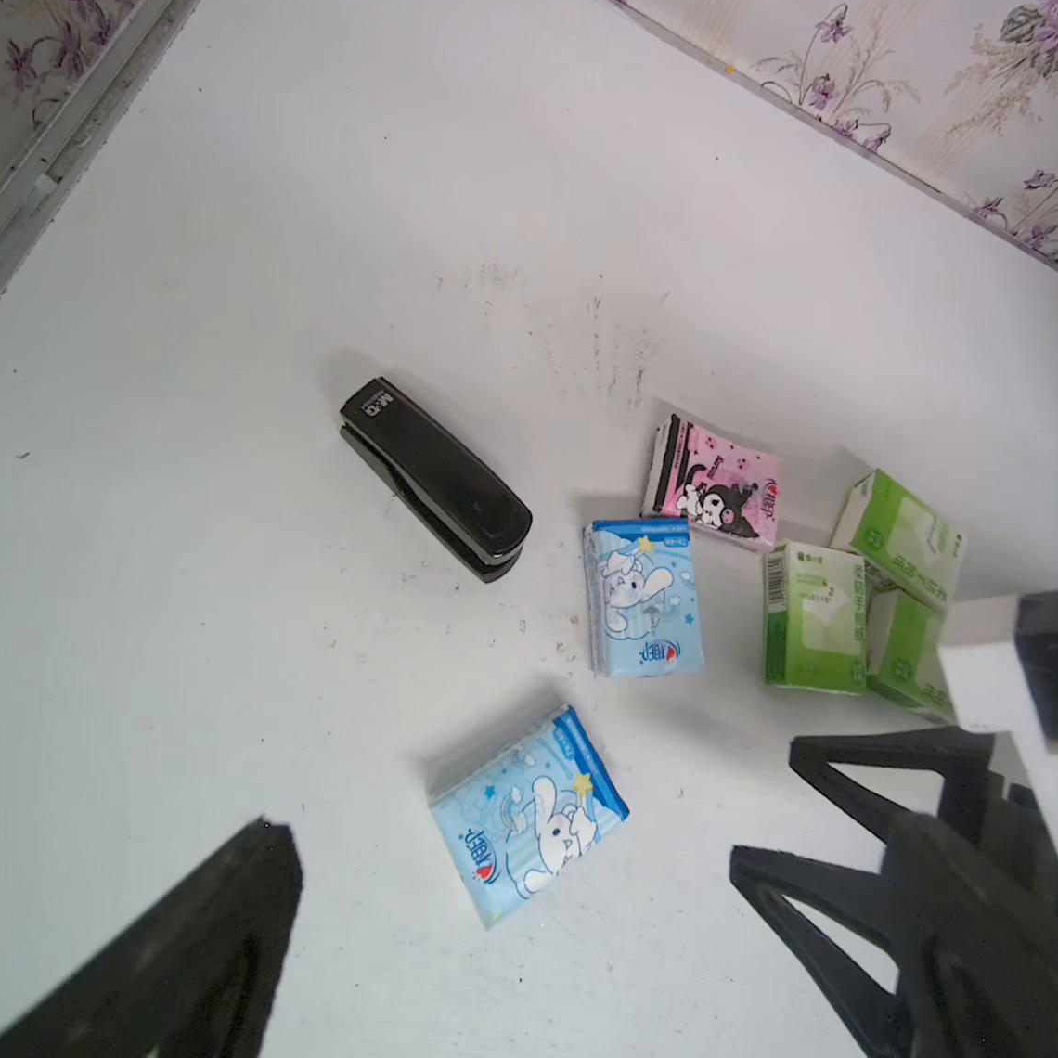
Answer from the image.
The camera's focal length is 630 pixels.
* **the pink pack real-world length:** 7.6 cm.
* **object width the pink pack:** 5.0 cm.
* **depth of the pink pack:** 34.2 cm.
